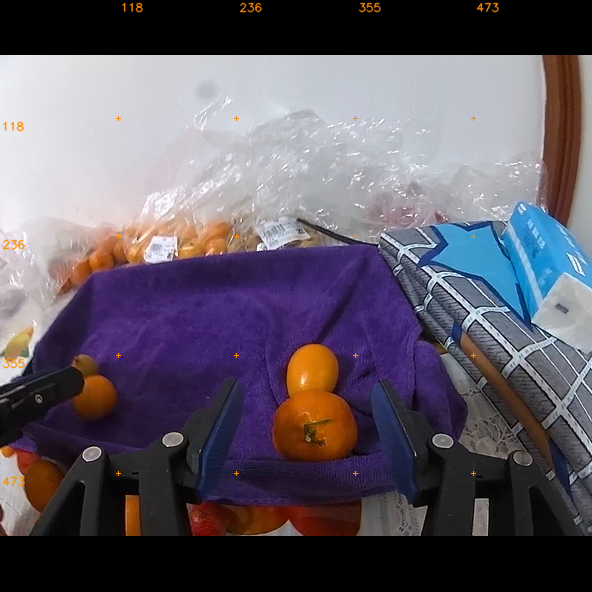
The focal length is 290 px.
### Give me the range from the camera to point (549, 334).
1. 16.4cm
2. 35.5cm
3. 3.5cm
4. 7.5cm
1

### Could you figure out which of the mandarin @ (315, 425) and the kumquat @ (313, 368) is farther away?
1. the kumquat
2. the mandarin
1

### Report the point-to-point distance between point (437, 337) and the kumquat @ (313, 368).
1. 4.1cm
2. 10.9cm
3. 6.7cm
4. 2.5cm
2

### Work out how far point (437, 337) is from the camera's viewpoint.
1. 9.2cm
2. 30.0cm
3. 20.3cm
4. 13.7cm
3

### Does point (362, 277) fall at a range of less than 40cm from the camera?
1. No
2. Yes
2

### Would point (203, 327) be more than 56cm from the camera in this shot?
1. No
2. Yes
1

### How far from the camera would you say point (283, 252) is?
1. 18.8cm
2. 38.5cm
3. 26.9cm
3

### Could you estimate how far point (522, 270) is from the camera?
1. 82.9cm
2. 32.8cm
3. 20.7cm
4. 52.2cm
3

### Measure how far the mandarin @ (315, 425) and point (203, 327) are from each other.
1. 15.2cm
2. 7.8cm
1

